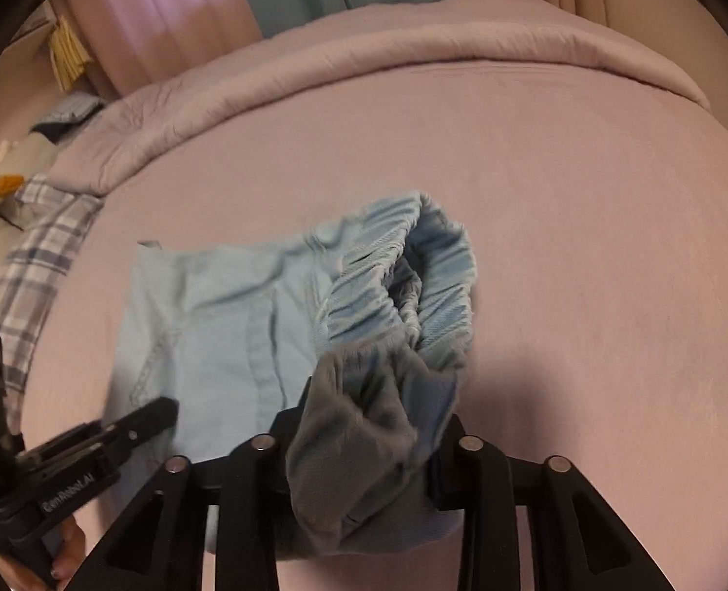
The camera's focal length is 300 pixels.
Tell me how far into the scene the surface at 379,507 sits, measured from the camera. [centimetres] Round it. 7 cm
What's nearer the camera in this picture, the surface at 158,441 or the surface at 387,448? the surface at 387,448
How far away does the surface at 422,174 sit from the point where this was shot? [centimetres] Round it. 21 cm
